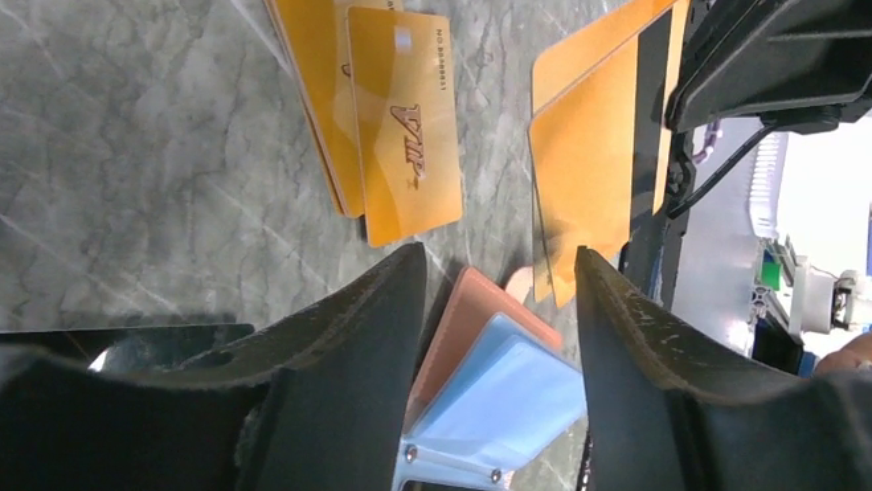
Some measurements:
Would the gripper still be short of the card at (401, 52) after advancing 2 in in the direction it points? Reply YES or NO.
Answer: YES.
How far do I need to slide sideways to line up with the card at (401, 52)? (in inches) Leave out the unit. Use signs: + is right.
Answer: -1.6
